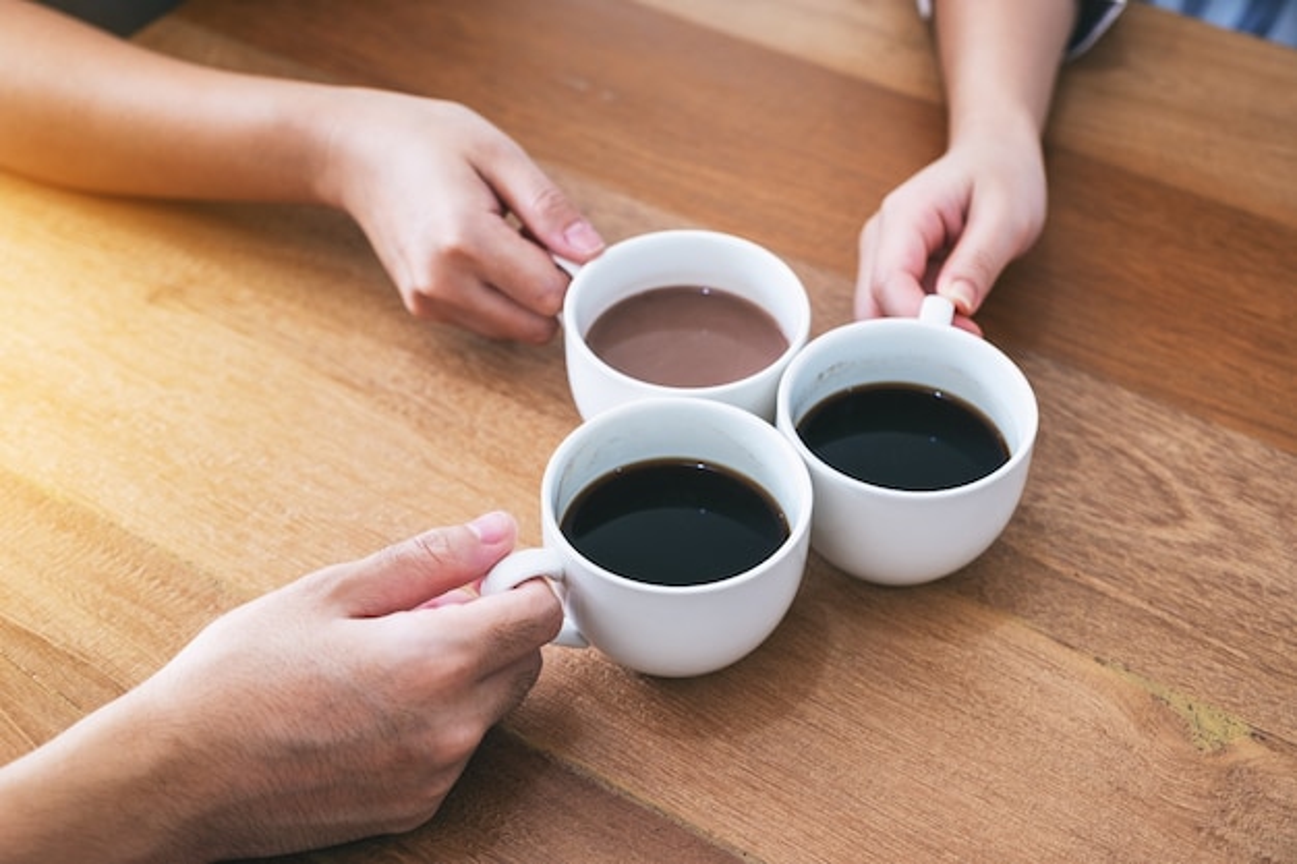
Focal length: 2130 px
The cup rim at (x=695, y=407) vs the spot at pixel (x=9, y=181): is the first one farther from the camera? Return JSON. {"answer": false}
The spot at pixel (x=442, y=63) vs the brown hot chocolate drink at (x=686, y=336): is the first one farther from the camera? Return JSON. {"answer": true}
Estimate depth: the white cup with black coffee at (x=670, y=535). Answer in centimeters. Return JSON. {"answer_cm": 70.9}
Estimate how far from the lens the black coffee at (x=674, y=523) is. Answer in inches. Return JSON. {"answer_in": 28.1}
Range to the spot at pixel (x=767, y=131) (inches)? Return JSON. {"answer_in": 36.1}
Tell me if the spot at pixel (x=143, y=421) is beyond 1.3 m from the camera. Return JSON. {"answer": false}
